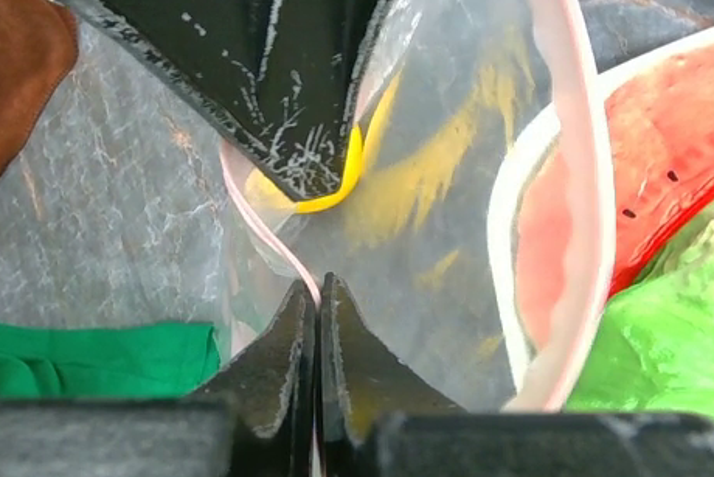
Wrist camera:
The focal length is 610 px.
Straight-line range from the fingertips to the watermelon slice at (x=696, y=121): 173 mm.
